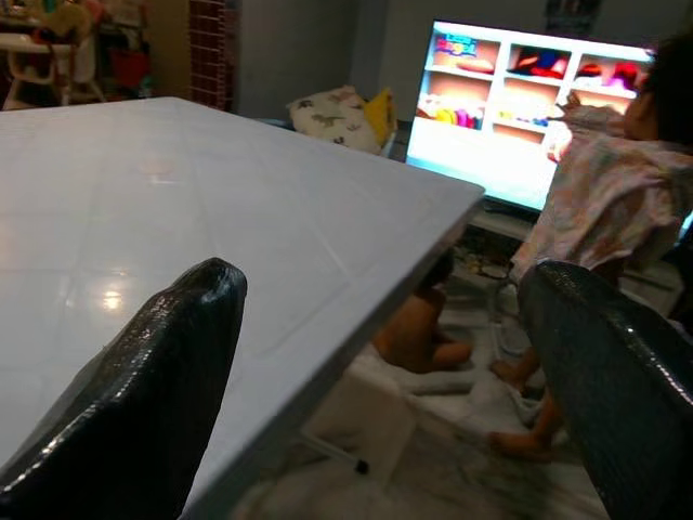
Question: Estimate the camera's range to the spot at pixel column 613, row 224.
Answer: Approximately 89.2 centimeters.

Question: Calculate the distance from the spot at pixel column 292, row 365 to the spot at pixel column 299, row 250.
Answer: Approximately 17.8 centimeters.

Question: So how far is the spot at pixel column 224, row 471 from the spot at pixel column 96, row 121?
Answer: Approximately 82.6 centimeters.

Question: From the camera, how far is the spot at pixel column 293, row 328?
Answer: Approximately 34.3 centimeters.

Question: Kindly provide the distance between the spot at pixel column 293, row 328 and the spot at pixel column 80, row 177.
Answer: Approximately 40.6 centimeters.

